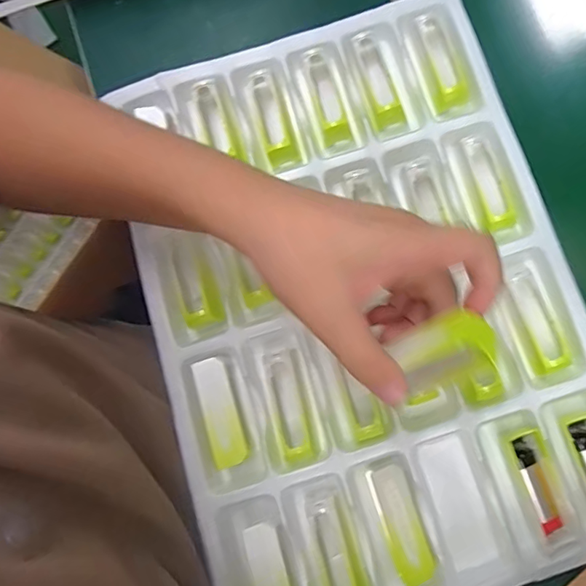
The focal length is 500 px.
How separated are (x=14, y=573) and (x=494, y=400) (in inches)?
11.44

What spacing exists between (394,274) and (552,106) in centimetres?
40.0

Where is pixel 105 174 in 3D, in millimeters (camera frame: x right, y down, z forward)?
(-108, -71, 311)

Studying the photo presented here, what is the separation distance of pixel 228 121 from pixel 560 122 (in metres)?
0.359

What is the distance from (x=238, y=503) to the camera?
37.6cm

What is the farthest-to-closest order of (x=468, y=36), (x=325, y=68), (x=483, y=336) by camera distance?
1. (x=325, y=68)
2. (x=468, y=36)
3. (x=483, y=336)

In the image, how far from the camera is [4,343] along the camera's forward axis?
276 mm

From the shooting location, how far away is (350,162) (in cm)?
40.0

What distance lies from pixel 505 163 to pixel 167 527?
1.152 feet

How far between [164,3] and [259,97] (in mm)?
184

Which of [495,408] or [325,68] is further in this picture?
[325,68]

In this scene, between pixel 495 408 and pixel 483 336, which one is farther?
pixel 495 408

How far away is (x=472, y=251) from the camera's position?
0.778 feet

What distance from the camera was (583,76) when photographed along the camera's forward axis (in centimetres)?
48.4

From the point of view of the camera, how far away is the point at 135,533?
1.007ft

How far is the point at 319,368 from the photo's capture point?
38.6 cm

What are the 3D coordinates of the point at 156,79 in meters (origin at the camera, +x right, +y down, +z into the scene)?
(-0.110, -0.179, 0.429)

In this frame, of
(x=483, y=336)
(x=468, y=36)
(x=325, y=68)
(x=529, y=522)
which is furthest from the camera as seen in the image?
(x=325, y=68)

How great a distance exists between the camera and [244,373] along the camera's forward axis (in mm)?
391

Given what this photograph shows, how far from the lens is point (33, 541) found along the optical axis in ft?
0.802

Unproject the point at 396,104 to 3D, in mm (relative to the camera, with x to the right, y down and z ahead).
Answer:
(85, -153, 389)

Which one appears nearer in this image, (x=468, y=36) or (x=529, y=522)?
(x=529, y=522)
